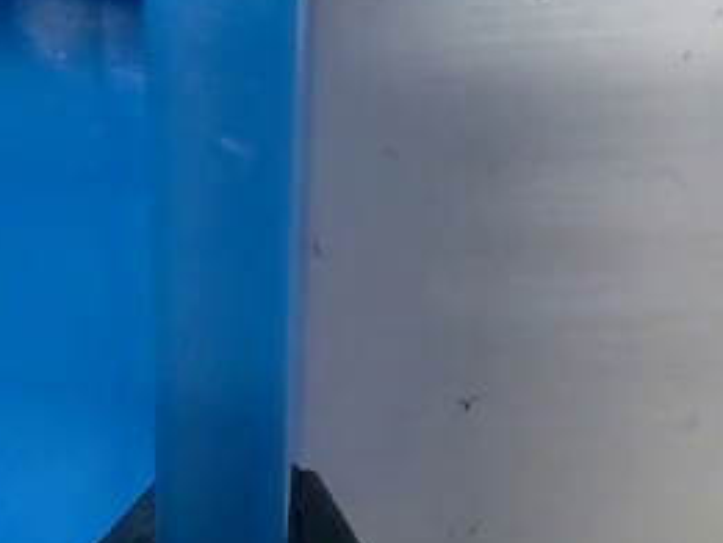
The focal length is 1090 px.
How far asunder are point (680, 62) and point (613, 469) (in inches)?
2.94

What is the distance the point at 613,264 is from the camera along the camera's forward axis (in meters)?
0.20

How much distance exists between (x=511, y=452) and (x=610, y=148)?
0.06 m

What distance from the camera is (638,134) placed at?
0.619ft

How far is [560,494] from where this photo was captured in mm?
208

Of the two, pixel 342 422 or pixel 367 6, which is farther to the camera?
pixel 342 422

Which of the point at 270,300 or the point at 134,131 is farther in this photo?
the point at 134,131

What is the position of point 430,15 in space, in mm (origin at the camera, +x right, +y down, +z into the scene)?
(11, -42, 186)

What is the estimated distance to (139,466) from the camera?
212 mm

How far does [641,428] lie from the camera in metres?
0.20

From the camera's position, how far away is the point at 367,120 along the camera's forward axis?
0.19 metres

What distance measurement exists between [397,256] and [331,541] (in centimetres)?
9.1

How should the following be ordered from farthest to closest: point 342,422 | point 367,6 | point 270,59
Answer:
point 342,422, point 367,6, point 270,59

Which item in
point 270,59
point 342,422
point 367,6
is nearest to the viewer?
point 270,59

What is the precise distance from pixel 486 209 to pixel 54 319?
0.08m

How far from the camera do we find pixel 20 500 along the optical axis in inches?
8.47

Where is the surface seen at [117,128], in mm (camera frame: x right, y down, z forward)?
(-43, -25, 193)

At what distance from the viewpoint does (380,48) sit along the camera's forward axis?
0.19 metres

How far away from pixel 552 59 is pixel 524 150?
1.6 centimetres

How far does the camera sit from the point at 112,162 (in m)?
0.20

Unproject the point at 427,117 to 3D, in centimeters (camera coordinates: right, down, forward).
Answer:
(1.1, -2.6, 19.1)

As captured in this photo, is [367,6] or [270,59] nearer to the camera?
[270,59]

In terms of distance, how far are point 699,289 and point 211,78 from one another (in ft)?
0.42
